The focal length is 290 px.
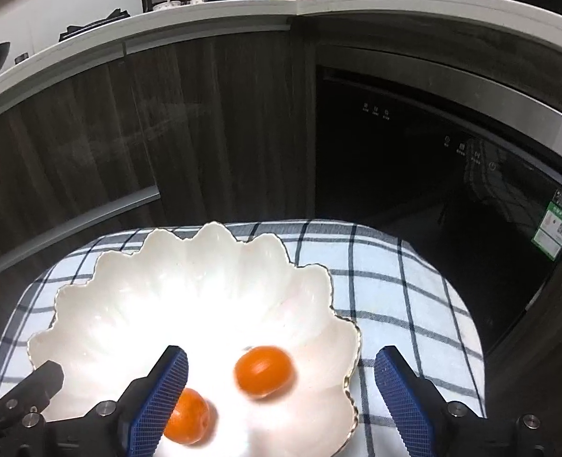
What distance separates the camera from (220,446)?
17.1 centimetres

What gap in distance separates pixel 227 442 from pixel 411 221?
0.479 meters

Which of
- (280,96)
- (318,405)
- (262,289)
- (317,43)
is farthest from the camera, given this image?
(280,96)

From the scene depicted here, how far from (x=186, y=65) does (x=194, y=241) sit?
16.95 inches

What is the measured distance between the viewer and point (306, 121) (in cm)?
71.0

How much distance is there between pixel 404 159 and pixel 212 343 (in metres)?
0.430

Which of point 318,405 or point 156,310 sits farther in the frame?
point 156,310

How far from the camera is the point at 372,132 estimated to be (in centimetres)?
52.5

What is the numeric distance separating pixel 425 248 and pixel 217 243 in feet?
1.307

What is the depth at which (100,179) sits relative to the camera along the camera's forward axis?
54.5cm

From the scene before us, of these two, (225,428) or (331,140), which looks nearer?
(225,428)

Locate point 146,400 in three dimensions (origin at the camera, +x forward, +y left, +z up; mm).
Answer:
(70, 42, -51)

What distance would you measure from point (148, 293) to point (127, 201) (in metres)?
0.414

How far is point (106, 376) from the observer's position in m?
0.214

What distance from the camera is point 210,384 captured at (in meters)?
0.217

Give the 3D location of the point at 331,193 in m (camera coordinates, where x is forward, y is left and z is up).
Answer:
(0.741, -0.128, 0.091)

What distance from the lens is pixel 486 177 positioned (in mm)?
329

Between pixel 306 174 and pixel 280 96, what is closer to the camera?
pixel 280 96

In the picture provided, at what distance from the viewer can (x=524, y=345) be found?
307 mm

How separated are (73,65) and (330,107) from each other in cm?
55.0

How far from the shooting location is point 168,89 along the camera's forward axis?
519 millimetres

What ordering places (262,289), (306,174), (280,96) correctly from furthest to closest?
(306,174), (280,96), (262,289)

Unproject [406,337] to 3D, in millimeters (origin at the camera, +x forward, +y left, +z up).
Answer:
(242, -119, -99)
